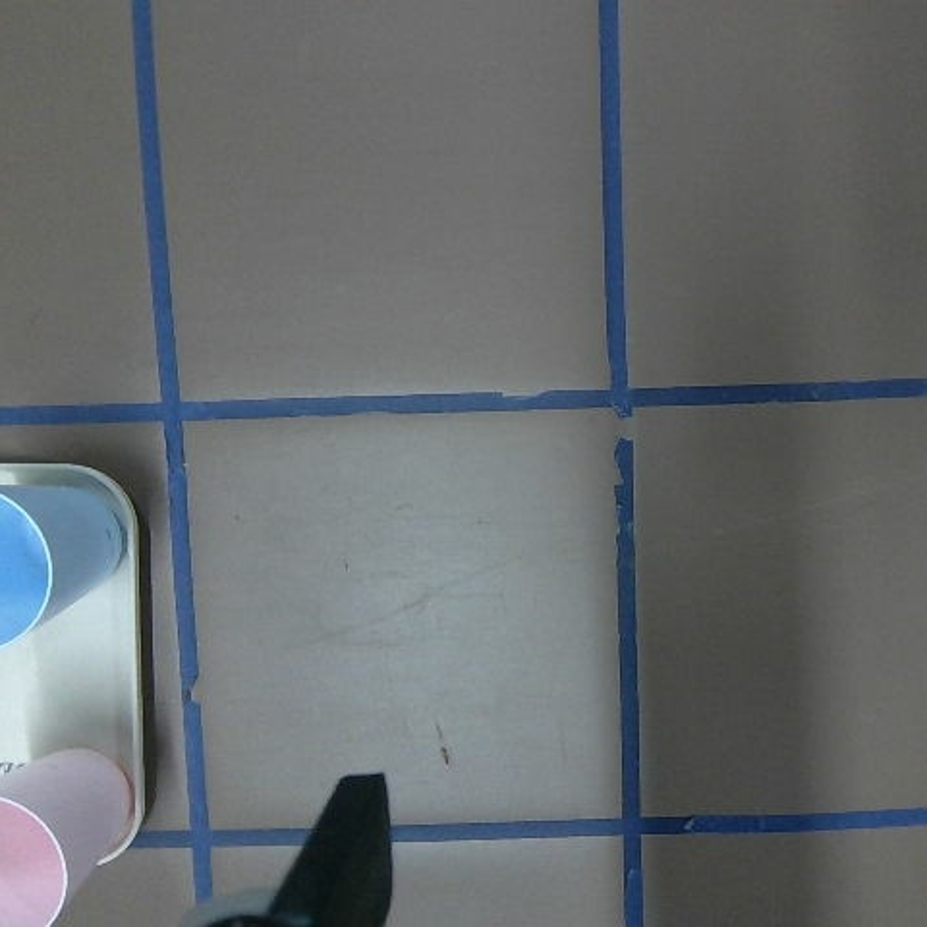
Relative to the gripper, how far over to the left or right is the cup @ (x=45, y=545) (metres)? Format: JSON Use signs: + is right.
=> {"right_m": -0.257}
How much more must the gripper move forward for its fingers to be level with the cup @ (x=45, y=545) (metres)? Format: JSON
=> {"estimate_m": 0.238}
